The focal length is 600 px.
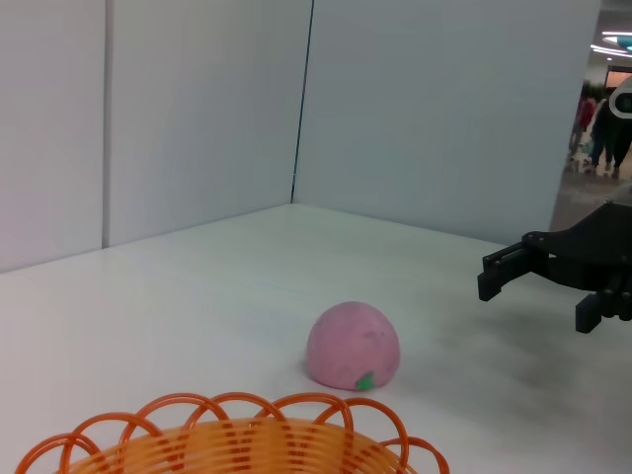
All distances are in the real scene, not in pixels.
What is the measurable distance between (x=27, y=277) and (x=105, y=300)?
8.1 cm

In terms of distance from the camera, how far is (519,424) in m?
0.37

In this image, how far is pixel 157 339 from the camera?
16.75 inches

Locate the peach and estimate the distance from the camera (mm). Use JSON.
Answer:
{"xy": [353, 346], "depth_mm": 371}

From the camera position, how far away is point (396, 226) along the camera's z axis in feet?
2.82

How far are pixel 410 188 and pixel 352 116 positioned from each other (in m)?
0.13

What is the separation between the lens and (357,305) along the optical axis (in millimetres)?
395

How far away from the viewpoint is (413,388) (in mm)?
396

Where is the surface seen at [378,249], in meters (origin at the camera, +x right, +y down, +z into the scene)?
(0.084, 0.011, 0.728)

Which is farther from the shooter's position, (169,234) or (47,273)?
(169,234)

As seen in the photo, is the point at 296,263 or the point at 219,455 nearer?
the point at 219,455

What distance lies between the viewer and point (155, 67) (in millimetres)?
614

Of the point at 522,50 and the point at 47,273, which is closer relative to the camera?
the point at 47,273

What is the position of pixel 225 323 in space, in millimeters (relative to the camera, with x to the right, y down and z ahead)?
(-64, 64, 464)

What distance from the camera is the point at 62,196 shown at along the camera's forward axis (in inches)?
21.64

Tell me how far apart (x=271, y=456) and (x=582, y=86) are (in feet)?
2.20

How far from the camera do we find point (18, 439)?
300 millimetres

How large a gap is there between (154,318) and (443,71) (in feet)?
1.76
